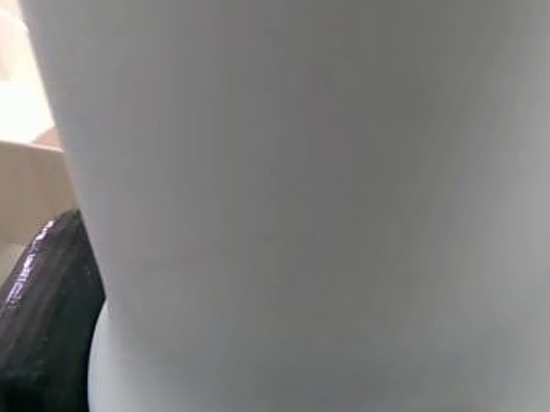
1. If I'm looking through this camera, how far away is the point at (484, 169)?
The camera is 6.1cm from the point at (484, 169).
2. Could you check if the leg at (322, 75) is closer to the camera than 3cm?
No
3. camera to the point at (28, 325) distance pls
That's 6.3cm.
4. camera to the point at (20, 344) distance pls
Estimated at 6.1cm.
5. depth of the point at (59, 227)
The depth is 7.4cm.
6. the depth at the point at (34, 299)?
Looks like 6.5cm.
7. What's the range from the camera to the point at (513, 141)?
It's roughly 6.1cm from the lens.
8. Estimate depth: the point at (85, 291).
6.6cm.
